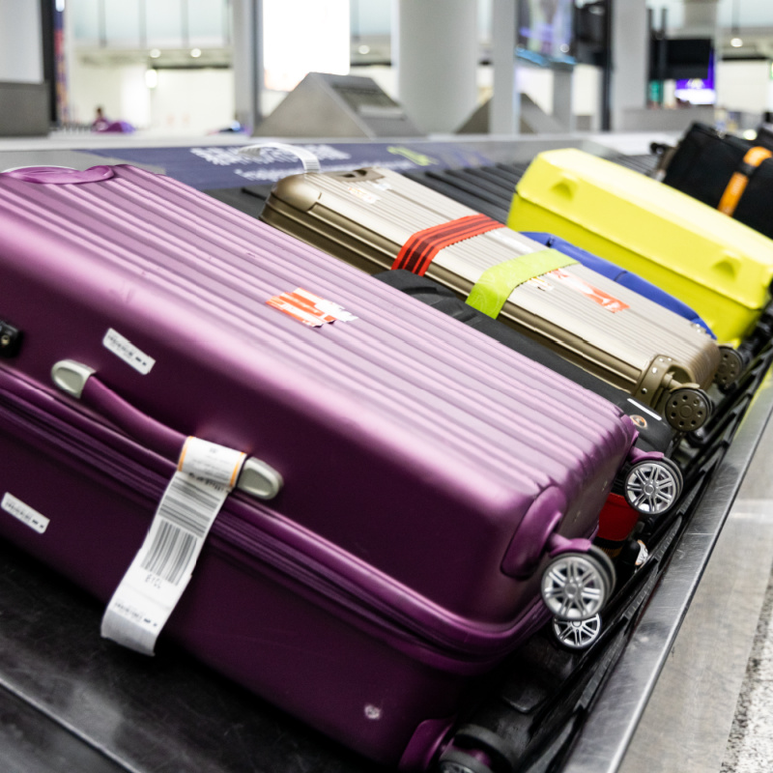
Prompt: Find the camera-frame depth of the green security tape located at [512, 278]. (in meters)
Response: 1.75 m.

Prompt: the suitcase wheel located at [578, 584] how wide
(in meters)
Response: 0.06 m.

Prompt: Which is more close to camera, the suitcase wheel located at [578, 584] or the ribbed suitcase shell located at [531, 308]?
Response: The suitcase wheel.

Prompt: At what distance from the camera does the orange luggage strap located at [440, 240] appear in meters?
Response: 1.77 m.

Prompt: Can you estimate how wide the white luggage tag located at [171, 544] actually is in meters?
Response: 0.05 m.

